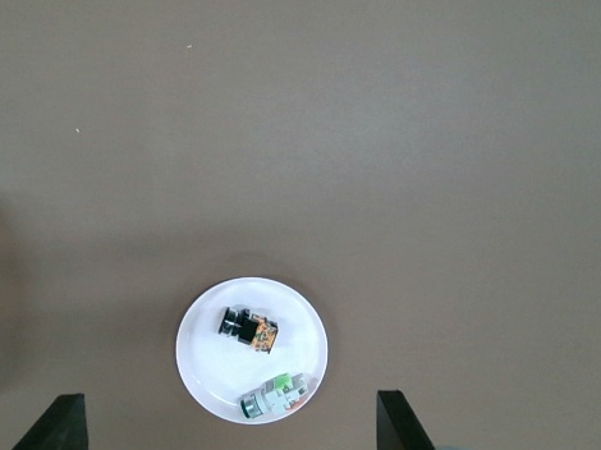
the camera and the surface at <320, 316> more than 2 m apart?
no
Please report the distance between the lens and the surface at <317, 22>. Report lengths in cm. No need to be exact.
58 cm
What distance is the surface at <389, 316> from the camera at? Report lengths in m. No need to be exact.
0.62 m
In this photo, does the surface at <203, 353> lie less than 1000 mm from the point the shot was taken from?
yes
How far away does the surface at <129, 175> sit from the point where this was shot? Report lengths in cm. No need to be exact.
58 cm
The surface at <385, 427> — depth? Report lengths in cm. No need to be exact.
14 cm
